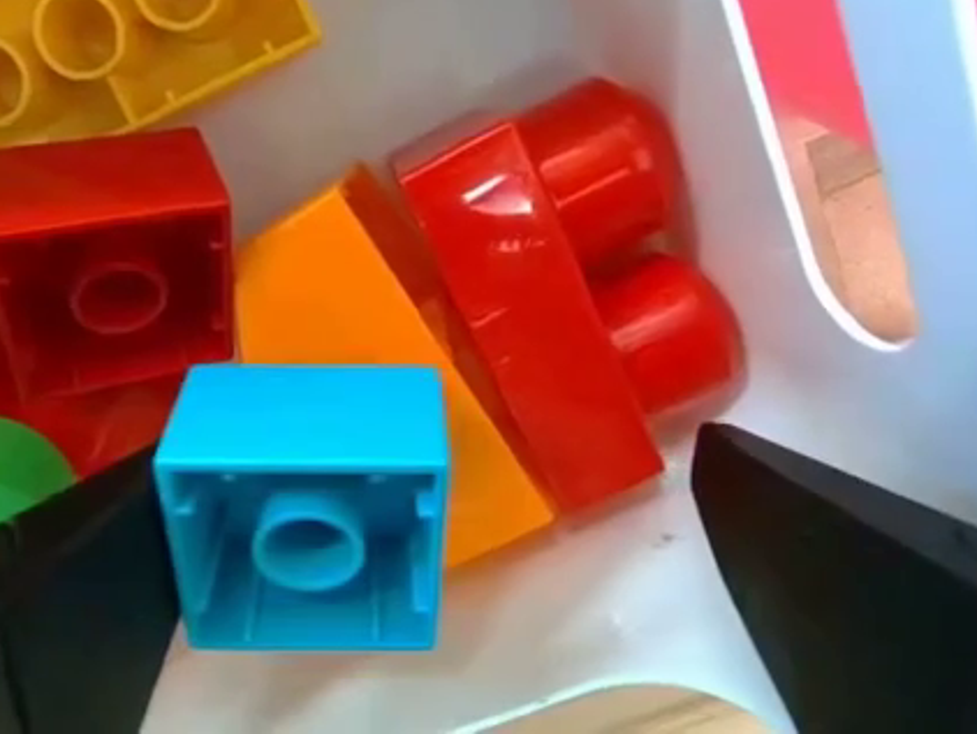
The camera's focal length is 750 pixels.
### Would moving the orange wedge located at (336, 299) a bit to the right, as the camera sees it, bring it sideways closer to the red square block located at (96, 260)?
No.

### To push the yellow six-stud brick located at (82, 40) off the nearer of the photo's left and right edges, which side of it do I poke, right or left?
Right.

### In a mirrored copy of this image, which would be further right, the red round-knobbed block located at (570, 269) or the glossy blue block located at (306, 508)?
The glossy blue block.

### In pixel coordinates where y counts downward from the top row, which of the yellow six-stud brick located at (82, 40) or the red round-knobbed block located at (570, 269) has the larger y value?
The red round-knobbed block.

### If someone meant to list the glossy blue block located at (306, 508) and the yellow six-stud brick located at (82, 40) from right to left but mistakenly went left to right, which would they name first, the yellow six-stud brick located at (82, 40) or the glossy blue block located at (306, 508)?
The yellow six-stud brick.

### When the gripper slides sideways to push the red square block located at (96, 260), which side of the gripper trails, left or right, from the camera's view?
Right.

